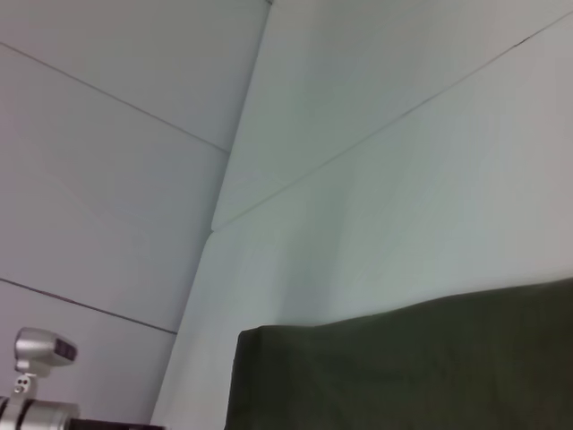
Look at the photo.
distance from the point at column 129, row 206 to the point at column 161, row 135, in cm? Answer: Around 17.0 cm
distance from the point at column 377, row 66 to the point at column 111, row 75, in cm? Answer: Around 62.3 cm
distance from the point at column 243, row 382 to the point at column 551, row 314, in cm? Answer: Around 39.3 cm
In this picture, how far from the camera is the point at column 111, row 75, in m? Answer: Around 1.108 m
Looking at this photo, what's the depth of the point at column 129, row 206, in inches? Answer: Around 41.9 in
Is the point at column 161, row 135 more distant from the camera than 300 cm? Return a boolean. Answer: False
